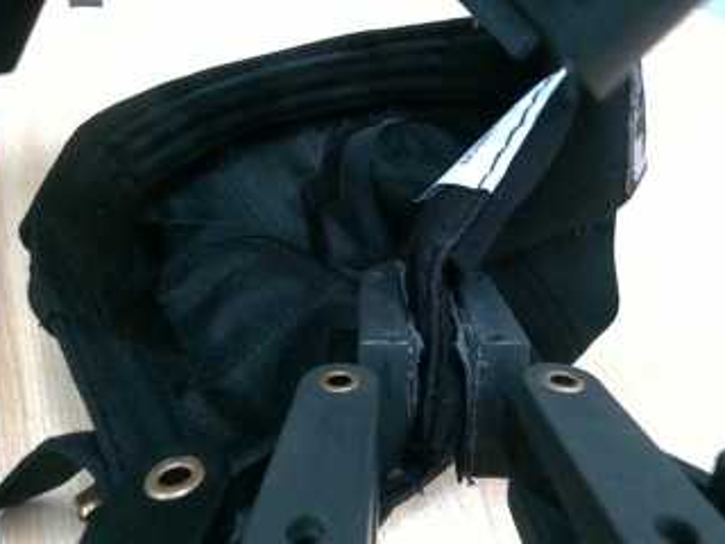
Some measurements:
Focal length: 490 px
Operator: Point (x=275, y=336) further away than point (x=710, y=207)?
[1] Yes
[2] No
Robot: [2]
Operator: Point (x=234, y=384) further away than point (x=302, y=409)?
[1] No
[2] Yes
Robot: [2]
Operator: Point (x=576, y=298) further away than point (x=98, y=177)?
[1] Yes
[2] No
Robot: [2]
